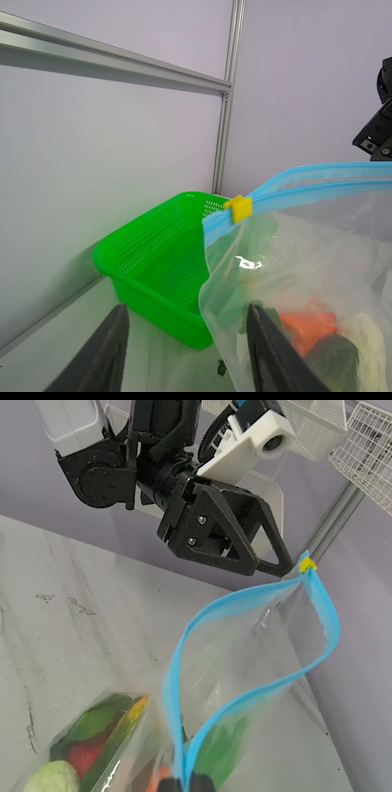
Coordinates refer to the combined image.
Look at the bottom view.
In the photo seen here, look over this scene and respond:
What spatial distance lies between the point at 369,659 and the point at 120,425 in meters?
0.498

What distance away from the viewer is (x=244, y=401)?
333 mm

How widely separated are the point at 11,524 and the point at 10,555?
86 millimetres

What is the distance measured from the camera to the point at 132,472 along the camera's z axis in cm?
37.8

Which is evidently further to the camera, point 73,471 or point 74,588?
point 74,588

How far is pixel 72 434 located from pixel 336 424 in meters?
0.353

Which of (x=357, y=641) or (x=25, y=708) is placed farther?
(x=357, y=641)

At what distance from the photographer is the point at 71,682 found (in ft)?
1.505

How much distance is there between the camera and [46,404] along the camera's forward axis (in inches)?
13.04

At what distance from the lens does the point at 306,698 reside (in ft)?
2.115

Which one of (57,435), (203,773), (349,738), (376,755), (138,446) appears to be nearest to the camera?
(203,773)

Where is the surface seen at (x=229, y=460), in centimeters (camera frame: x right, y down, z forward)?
(3.0, -11.8, 34.3)

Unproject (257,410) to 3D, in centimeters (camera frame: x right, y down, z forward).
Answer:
(5.2, -14.9, 31.5)

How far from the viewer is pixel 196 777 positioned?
0.091 meters

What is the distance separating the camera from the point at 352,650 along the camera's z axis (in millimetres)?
651

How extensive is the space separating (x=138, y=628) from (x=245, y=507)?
0.290m

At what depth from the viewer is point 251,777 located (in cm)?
47.5

